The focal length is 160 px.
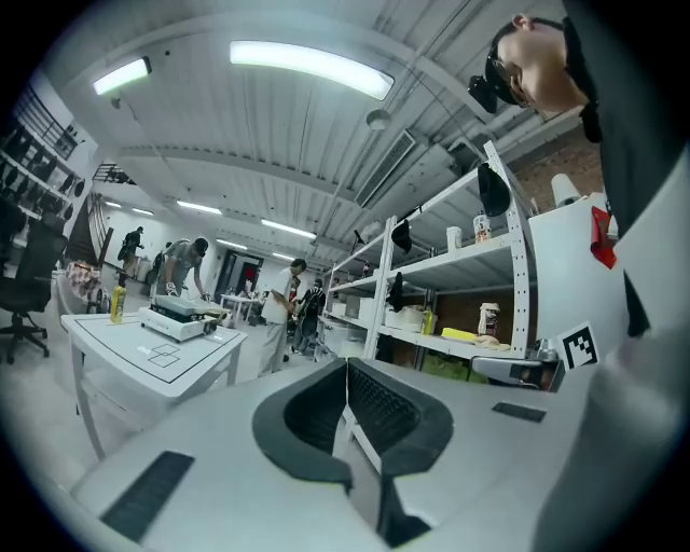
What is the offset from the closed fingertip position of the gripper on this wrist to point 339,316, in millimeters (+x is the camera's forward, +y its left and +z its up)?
(1933, 92, -432)

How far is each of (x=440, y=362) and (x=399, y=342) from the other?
2.775ft

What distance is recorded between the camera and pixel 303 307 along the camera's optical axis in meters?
3.11

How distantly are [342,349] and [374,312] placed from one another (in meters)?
0.74

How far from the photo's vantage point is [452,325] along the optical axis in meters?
1.23

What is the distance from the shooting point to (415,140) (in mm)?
1105

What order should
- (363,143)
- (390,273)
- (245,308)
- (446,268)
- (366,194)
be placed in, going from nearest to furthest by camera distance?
(446,268), (390,273), (363,143), (366,194), (245,308)

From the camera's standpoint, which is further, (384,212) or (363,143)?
(384,212)

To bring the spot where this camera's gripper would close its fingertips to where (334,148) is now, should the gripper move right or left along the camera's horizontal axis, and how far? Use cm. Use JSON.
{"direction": "left", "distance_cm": 13.8}

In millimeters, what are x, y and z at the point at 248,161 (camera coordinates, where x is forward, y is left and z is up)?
(1826, 1398, 1696)

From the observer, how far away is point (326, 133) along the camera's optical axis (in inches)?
56.52

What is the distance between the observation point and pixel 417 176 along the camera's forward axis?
1454 mm

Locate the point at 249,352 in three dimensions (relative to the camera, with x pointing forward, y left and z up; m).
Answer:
(2.481, 1.697, -1.299)

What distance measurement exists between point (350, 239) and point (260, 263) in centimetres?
308.7

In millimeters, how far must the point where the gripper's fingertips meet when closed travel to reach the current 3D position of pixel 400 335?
924

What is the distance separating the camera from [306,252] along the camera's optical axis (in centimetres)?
535.2

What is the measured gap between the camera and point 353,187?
2.27m

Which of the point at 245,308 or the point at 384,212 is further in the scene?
the point at 245,308

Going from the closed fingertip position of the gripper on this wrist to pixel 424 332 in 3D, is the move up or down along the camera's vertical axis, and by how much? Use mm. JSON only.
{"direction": "down", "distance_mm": 273}

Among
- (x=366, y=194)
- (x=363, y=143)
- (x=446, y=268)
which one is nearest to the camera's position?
(x=446, y=268)

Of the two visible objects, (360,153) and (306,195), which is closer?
(360,153)

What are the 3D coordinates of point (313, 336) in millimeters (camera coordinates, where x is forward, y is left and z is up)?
(3080, 643, -1158)

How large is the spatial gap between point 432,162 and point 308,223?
2.93m

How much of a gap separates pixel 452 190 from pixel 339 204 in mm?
2260

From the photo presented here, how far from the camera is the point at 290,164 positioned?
1946mm

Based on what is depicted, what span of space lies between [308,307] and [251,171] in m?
2.50

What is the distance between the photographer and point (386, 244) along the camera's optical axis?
1.39 metres
